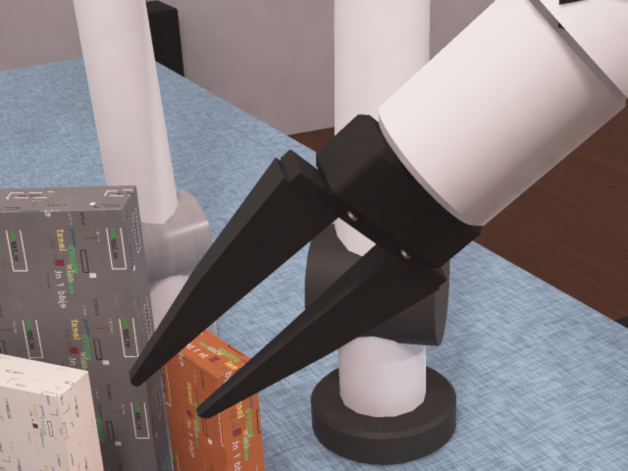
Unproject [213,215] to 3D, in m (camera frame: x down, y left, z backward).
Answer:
(-0.029, 0.144, -1.539)

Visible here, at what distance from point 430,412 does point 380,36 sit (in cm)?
34.7

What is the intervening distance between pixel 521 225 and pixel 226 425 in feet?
8.73

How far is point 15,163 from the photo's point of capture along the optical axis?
179.0cm

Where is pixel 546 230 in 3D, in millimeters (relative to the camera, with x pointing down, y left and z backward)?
(-17, -724, -3346)

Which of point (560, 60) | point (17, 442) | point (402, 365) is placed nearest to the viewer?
point (560, 60)

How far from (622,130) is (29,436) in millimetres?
3698

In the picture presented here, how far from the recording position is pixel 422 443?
3.185 feet

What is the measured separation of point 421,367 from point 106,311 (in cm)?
30.2

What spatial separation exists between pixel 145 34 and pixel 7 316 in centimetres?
34.3

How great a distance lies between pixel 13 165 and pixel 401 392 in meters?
1.02

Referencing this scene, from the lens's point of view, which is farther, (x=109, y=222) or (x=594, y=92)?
(x=109, y=222)

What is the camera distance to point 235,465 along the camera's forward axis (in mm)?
855

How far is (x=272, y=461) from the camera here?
0.99m

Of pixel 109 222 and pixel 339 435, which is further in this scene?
pixel 339 435

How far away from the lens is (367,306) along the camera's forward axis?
456 millimetres

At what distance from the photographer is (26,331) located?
866mm

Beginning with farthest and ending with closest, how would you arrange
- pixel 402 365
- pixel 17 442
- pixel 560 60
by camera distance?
1. pixel 402 365
2. pixel 17 442
3. pixel 560 60

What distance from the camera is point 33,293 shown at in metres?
0.85

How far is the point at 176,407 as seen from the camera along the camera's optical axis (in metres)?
0.89

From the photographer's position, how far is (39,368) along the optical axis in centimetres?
81.3

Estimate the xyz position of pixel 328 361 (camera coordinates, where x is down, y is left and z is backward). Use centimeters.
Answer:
(13.5, -1.5, -114.9)
